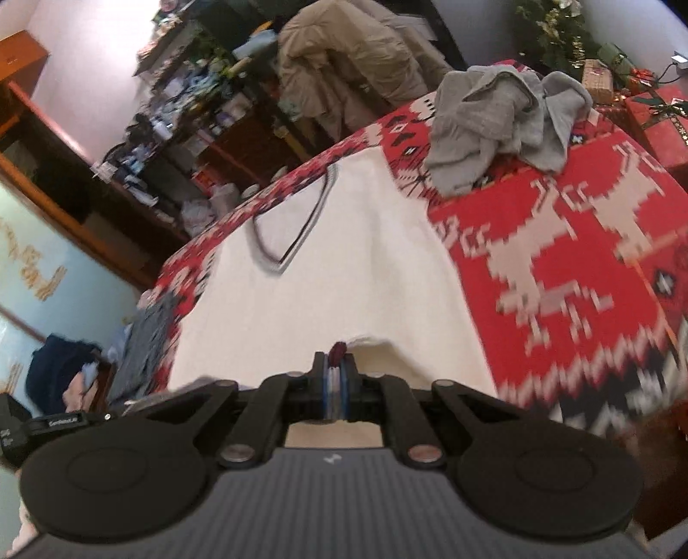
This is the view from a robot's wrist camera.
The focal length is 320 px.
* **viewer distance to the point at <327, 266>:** 38.3 cm.
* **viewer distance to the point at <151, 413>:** 6.7 cm.
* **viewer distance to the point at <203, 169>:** 195.1 cm.
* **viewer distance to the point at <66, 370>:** 104.8 cm.
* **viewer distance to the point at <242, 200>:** 206.2 cm.
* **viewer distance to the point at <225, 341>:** 42.0 cm.
